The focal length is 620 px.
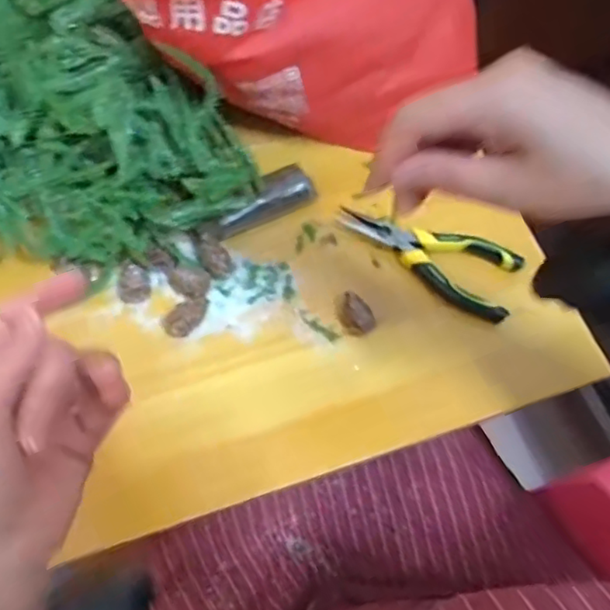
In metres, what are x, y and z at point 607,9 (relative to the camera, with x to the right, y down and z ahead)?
(0.340, -0.333, 0.693)

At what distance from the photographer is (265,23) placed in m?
0.436

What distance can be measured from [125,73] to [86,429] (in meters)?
0.299

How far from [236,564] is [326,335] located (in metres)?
0.190

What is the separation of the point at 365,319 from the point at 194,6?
0.815ft

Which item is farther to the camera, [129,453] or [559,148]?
[129,453]

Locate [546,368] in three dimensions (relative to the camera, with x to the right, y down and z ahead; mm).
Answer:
(195, 51, 495)

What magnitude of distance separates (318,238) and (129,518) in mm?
273

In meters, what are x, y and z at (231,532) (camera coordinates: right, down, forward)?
(-0.057, 0.176, 0.477)

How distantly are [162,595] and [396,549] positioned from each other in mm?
179

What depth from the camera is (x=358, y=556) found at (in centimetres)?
48.4

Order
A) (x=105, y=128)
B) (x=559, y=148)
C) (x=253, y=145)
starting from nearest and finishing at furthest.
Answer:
1. (x=559, y=148)
2. (x=105, y=128)
3. (x=253, y=145)

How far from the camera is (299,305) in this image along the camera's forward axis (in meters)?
0.497

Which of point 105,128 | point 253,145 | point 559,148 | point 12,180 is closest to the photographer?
point 559,148

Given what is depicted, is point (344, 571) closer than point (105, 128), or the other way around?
point (105, 128)

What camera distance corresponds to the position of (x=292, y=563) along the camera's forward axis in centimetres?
49.0

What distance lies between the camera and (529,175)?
0.859 feet

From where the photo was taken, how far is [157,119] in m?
0.470

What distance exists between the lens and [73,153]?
460mm

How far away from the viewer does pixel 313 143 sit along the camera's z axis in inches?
22.32

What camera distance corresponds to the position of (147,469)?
1.596ft

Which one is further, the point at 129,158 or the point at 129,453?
the point at 129,453

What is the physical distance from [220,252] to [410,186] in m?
0.235
